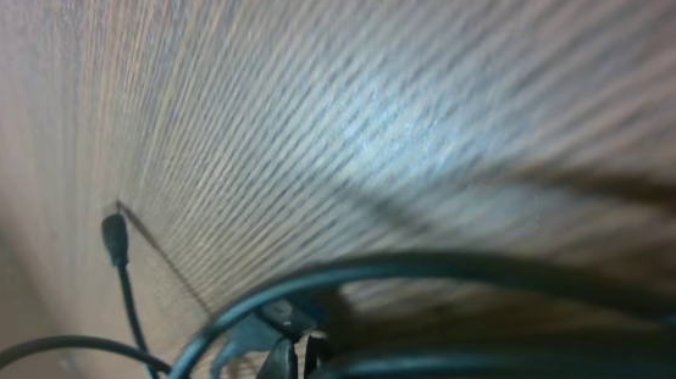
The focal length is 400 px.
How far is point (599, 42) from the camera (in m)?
0.041
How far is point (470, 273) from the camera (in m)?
0.061
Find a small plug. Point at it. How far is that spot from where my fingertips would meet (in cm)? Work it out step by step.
Where the fingertips would meet: pixel (305, 356), depth ≈ 9.5 cm
Small plug: pixel (112, 224), depth ≈ 16.6 cm
Forward = object depth - fingertip depth = 16.6 - 9.5 = 7.1 cm
Right of the fingertips ≈ -8.1 cm
Down from the fingertips ≈ -2.9 cm
Distance = √(forward² + right² + down²) = √(7.1² + (-8.1)² + (-2.9)²) = 11.2 cm
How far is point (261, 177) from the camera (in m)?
0.091
